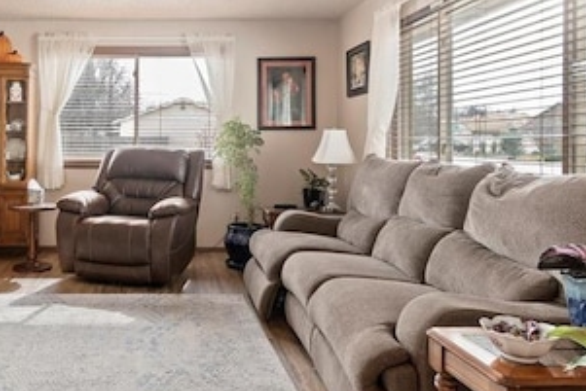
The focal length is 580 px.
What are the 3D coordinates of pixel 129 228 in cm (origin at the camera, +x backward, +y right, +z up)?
(-411, -120, -24)

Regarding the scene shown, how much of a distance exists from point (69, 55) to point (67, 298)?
2581 millimetres

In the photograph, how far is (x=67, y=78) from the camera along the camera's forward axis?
17.0ft

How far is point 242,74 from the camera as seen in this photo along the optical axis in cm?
565

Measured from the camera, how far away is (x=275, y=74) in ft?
18.7

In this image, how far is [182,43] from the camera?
550 centimetres

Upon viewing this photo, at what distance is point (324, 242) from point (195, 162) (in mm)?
1570

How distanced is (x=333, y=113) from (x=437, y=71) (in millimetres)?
1918

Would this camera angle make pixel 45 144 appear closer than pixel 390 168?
No

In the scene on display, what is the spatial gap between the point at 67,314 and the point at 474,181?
94.4 inches

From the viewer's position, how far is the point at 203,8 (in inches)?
197

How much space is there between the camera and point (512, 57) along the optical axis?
10.5ft

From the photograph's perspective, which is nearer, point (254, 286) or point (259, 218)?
point (254, 286)

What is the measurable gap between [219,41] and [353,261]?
10.0 feet

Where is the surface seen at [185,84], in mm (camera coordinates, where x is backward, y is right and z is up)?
(-5562, -1062, 1102)

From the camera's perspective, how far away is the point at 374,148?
4.59m

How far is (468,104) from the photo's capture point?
3630 mm

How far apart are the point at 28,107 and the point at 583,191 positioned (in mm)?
4545

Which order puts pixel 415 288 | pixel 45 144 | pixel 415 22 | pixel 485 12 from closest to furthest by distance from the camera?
1. pixel 415 288
2. pixel 485 12
3. pixel 415 22
4. pixel 45 144

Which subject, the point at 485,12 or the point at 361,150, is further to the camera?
the point at 361,150

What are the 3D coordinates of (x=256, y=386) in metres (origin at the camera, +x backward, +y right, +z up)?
(-2.62, -0.18, -0.83)

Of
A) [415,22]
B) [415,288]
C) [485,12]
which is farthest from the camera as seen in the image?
[415,22]

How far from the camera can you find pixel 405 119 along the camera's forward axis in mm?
4450
